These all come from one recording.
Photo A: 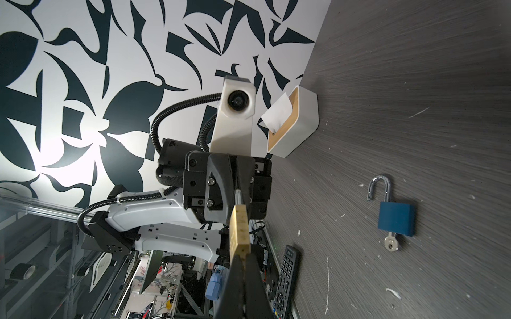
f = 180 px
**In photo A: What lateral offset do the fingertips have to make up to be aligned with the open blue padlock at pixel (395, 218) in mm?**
Right: 187 millimetres.

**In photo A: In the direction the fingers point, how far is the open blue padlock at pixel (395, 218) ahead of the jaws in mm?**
Around 101 millimetres.

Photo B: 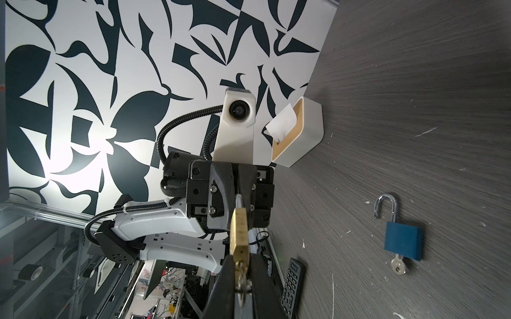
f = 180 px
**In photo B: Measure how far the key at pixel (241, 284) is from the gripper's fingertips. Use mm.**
Around 12 millimetres.

